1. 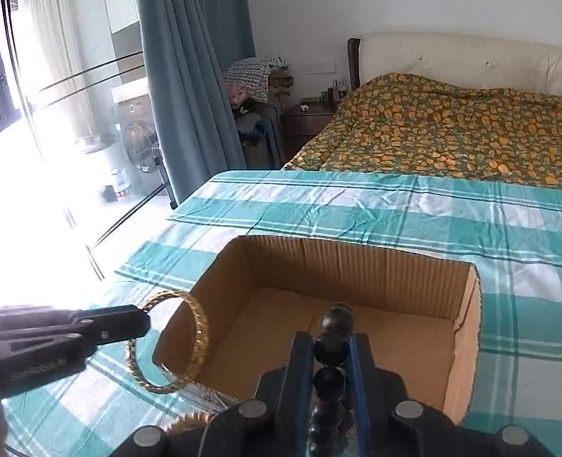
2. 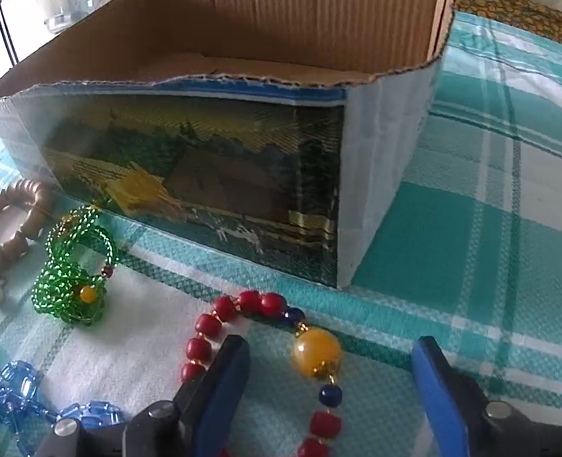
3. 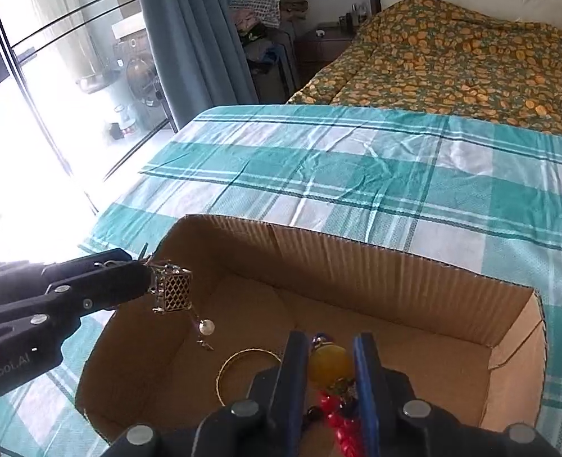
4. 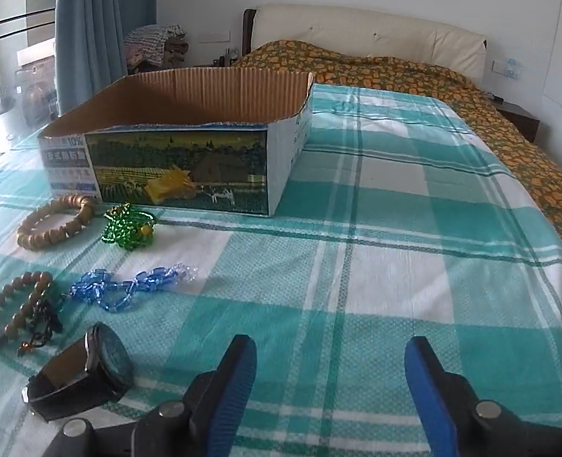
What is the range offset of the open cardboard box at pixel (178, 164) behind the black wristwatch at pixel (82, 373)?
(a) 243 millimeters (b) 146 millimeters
b
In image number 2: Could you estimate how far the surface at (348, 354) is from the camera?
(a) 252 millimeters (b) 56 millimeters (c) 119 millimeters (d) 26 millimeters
c
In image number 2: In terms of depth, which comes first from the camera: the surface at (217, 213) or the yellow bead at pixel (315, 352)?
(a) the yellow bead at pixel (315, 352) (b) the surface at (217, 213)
a
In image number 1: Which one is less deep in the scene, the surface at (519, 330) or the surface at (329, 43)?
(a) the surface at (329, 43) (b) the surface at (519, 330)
b
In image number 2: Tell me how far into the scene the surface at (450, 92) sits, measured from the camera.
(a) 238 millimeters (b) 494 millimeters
a
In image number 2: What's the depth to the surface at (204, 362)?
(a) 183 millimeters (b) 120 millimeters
b
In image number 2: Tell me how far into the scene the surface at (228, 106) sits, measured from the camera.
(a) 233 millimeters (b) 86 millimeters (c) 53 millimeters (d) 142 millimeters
b
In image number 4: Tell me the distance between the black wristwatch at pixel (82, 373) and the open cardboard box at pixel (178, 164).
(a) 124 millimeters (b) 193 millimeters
b
